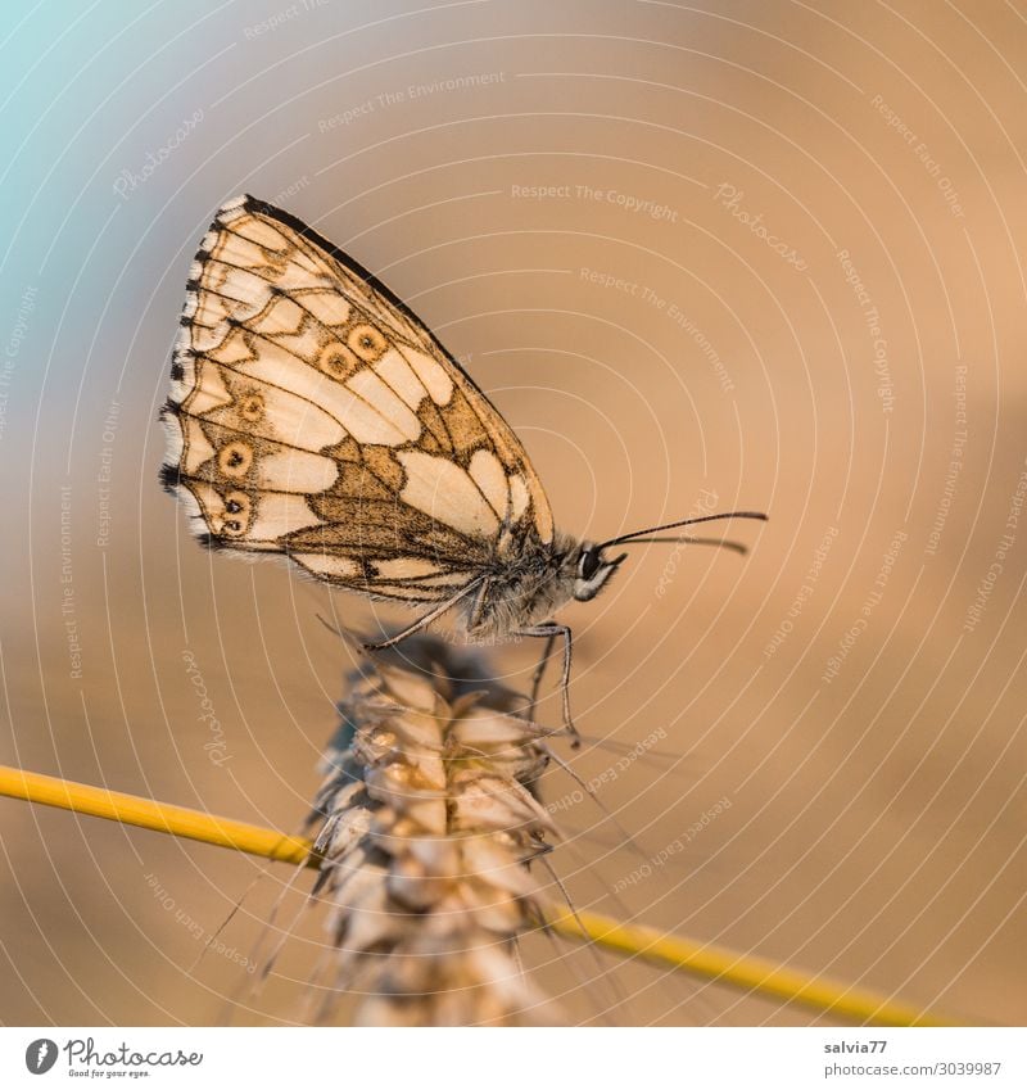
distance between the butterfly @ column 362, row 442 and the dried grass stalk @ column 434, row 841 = 3.5 cm
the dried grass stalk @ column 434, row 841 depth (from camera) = 8.1 cm
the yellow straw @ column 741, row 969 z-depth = 9.0 cm
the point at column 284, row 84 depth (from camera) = 10.8 cm
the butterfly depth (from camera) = 10.5 cm
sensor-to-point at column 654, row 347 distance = 11.6 cm
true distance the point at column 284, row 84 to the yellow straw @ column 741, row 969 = 7.3 cm
